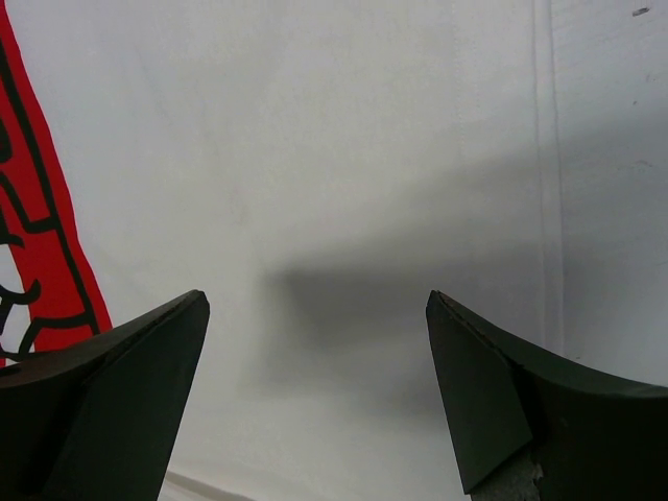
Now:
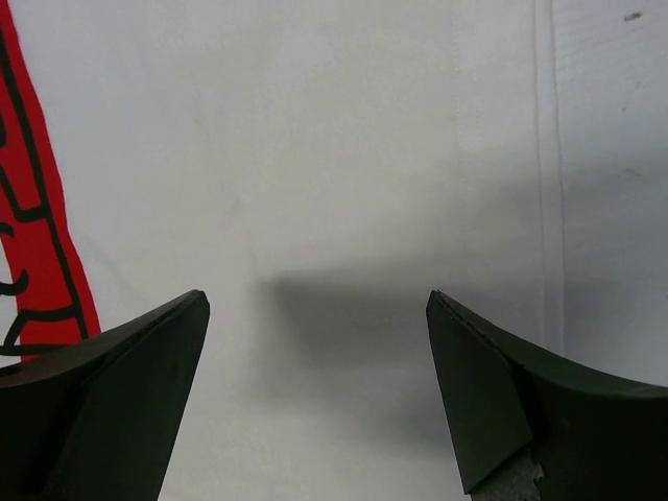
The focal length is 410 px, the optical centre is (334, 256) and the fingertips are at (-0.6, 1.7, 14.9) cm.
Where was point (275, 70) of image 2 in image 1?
[279, 82]
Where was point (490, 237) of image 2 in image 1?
[493, 228]
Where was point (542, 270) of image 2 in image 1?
[545, 258]
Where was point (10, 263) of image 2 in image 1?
[21, 273]
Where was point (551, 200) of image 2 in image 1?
[551, 193]
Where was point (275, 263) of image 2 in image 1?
[280, 257]
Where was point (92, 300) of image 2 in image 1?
[104, 306]
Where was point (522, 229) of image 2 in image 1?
[522, 218]
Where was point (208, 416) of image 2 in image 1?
[218, 406]
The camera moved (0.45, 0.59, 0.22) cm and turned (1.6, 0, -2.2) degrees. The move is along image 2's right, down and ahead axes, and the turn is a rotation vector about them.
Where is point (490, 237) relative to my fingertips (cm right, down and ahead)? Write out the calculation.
Same point in image 1: (493, 228)
Lens distortion: small
Without the rotation = (493, 228) rotated by (-1.6, 0, 2.2) degrees = (494, 246)
Parallax in y = 246 - 237 = 9 px, too small to triangulate
Estimated depth ≈ 15.3 cm
Right of the camera = (x - centre x) · depth / focal length = (490 - 334) · 15.3 / 410 = 5.8 cm
Down from the camera = (y - centre y) · depth / focal length = (237 - 256) · 15.3 / 410 = -0.7 cm
Offset = (right, down, depth) - fingertips = (5.8, -0.7, 15.3) - (-0.6, 1.7, 14.9) = (6.4, -2.4, 0.4) cm
Would closing now pinch that exact spot? no
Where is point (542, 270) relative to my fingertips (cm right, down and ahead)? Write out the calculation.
Same point in image 1: (545, 258)
Lens distortion: small
Without the rotation = (545, 258) rotated by (-1.6, 0, 2.2) degrees = (545, 278)
Parallax in y = 278 - 270 = 8 px, too small to triangulate
Estimated depth ≈ 15.0 cm
Right of the camera = (x - centre x) · depth / focal length = (542 - 334) · 15.0 / 410 = 7.6 cm
Down from the camera = (y - centre y) · depth / focal length = (270 - 256) · 15.0 / 410 = 0.5 cm
Offset = (right, down, depth) - fingertips = (7.6, 0.5, 15.0) - (-0.6, 1.7, 14.9) = (8.2, -1.2, 0.1) cm
Would closing now pinch that exact spot? no
